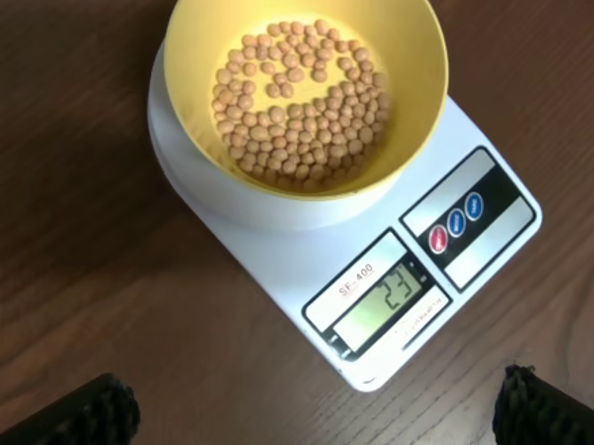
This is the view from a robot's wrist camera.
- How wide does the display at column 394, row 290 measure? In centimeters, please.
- 1.8 cm
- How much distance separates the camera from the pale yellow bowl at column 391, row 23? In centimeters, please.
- 21.1 cm
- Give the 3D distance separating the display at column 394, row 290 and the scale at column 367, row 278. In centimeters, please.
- 1.7 cm
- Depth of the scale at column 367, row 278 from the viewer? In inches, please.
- 9.4 in
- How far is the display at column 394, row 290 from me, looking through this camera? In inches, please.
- 9.5 in
